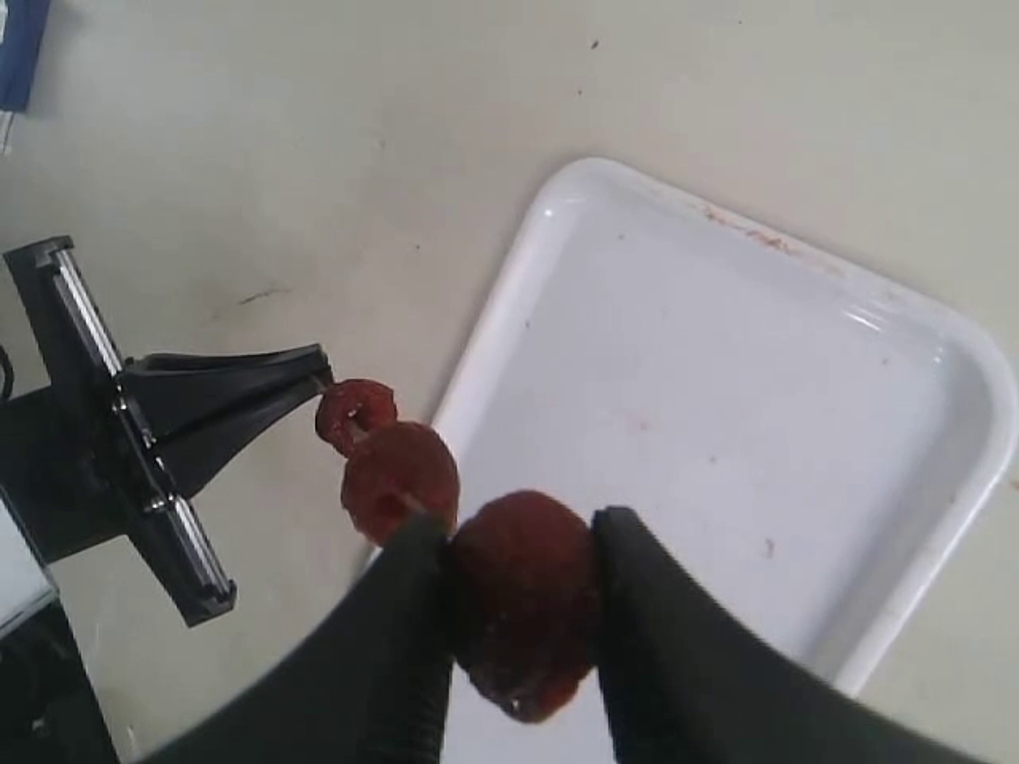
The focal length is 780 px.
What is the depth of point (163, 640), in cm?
53.0
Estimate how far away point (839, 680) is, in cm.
22.2
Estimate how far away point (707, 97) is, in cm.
28.3
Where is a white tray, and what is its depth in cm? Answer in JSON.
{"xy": [801, 420], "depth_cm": 24.1}
